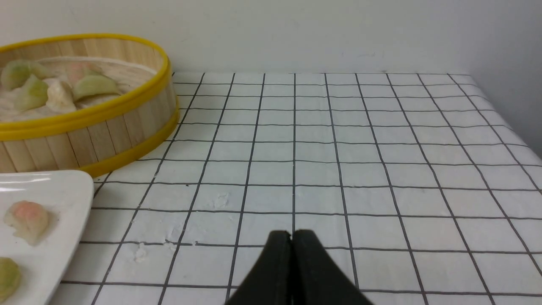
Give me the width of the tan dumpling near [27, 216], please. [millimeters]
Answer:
approximately 33 millimeters
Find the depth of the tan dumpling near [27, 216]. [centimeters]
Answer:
approximately 31 centimeters
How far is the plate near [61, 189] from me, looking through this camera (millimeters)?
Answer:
approximately 345 millimeters
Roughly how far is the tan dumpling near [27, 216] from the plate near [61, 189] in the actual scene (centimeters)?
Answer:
approximately 4 centimeters
